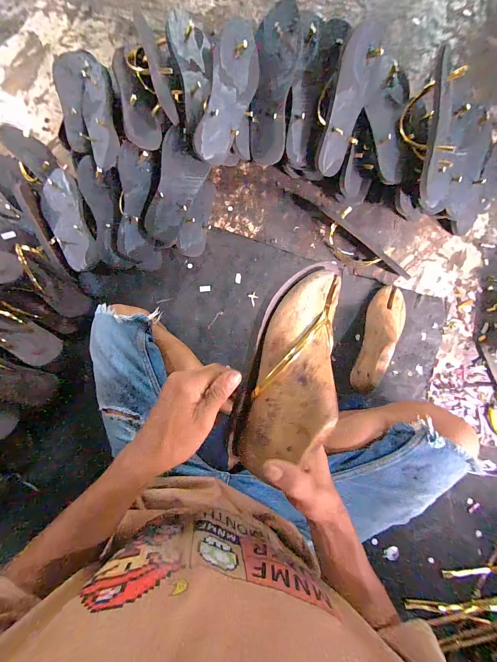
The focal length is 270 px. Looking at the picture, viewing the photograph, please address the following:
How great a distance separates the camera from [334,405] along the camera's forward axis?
26.7 centimetres

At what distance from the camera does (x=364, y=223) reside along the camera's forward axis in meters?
0.649

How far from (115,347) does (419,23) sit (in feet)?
3.948

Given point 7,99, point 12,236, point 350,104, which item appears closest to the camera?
point 350,104

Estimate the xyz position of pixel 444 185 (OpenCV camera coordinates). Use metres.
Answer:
(0.412, -0.304, 0.561)

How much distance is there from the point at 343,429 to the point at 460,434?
0.169 meters

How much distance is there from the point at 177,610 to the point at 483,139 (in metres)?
0.903

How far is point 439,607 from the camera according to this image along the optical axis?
1.754ft

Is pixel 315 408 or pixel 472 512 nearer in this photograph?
pixel 315 408

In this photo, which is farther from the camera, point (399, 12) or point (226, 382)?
point (399, 12)

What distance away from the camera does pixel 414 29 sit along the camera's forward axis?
769 mm

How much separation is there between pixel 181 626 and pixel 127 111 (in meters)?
0.762

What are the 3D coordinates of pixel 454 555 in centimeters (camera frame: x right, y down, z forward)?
(43.2, 47.1, 56.1)

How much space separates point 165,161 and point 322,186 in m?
0.365

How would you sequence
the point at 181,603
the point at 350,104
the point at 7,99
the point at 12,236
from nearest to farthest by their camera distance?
the point at 181,603 → the point at 350,104 → the point at 12,236 → the point at 7,99

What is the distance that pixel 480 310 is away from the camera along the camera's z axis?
62.2 centimetres

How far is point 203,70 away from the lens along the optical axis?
0.551 metres

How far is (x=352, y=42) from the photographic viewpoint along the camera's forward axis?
47.9 centimetres

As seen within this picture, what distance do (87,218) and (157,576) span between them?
23.91 inches

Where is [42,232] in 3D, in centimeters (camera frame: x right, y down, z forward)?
(-43.9, -21.0, 57.0)

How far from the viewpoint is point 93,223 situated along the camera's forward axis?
55.5 cm

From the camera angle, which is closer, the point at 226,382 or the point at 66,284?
the point at 226,382

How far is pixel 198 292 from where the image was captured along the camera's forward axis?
63.5 centimetres
